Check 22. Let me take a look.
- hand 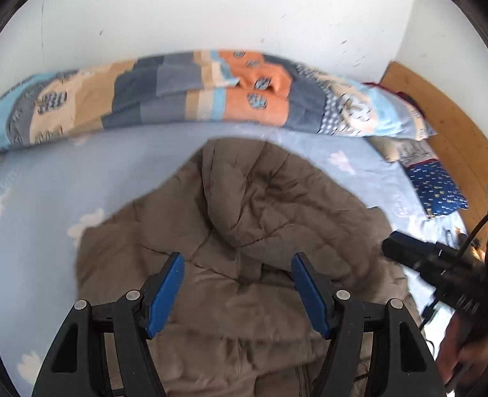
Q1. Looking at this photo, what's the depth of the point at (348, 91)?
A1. 19.8 inches

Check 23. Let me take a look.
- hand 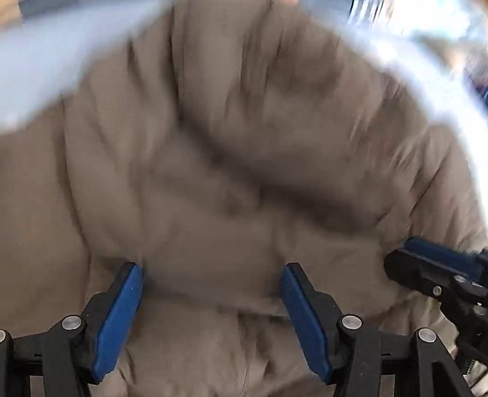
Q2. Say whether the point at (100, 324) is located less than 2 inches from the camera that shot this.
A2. No

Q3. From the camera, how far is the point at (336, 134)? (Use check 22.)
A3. 22.1 inches

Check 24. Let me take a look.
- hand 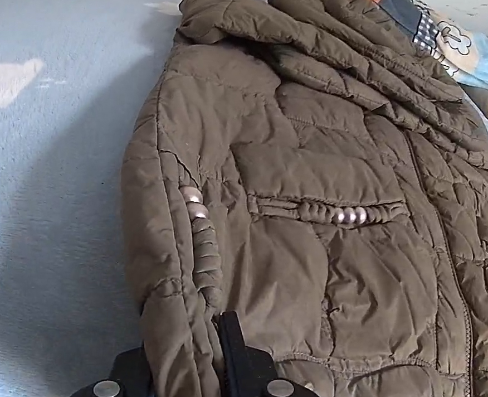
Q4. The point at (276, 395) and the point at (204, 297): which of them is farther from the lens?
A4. The point at (204, 297)

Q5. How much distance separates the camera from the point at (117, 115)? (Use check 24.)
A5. 10.1 inches

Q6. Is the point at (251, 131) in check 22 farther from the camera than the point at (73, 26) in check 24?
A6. Yes

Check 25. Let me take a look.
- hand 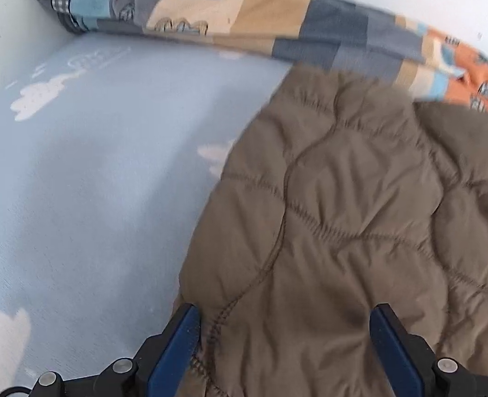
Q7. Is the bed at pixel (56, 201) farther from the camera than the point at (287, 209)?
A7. Yes

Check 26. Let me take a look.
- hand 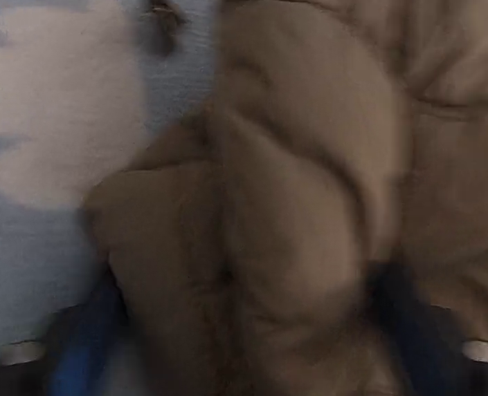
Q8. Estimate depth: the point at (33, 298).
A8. 3.9 inches

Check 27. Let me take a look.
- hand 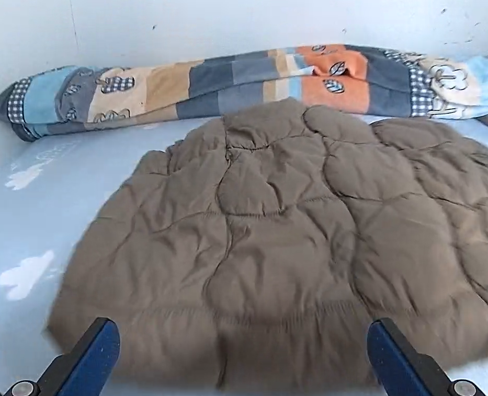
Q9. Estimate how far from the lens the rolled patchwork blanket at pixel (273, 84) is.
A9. 29.8 inches

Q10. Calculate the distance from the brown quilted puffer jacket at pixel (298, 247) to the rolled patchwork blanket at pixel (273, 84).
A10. 24.7 inches

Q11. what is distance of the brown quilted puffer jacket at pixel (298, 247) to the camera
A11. 8.4 inches

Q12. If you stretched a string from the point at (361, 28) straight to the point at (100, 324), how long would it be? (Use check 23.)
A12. 23.3 inches

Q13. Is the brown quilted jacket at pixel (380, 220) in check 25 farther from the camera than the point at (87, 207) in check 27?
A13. No

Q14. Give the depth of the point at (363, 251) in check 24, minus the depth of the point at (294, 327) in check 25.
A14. 3.5 inches

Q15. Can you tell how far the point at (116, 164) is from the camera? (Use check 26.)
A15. 4.9 inches

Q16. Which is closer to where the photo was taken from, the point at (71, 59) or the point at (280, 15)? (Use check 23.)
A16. The point at (280, 15)

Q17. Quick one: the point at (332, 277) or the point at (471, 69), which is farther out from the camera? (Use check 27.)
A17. The point at (471, 69)

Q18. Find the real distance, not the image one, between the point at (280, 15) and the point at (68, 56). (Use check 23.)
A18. 10.7 inches

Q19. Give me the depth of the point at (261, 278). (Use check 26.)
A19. 3.3 inches

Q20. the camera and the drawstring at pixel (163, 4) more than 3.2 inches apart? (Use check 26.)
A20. Yes

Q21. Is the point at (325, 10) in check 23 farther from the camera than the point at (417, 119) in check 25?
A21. Yes

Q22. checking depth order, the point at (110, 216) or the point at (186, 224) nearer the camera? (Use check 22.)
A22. The point at (186, 224)

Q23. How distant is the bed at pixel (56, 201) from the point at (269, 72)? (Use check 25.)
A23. 14.3 inches

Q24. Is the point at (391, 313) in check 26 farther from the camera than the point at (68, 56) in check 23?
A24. No

